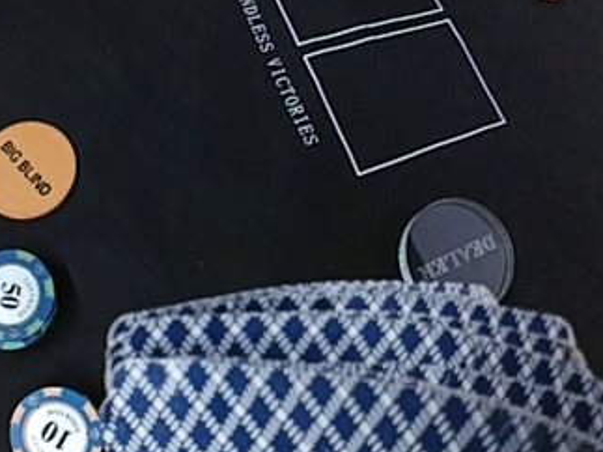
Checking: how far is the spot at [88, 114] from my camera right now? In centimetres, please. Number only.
29.4
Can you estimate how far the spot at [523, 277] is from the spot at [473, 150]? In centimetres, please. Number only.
7.3
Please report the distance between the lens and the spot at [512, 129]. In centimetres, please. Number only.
34.0
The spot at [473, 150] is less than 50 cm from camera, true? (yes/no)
Yes
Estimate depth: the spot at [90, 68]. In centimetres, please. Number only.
30.0
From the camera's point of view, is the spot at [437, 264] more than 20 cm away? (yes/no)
Yes
